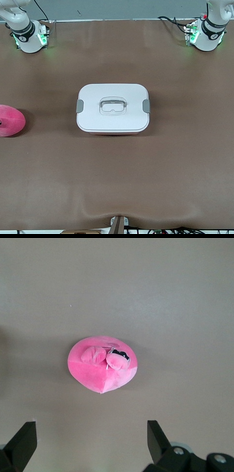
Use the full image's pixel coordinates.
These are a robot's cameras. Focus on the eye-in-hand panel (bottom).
Question: What's the approach-axis offset to the toy near 102,365 from the fingertips? Round it.
Answer: Around 11 inches to go.

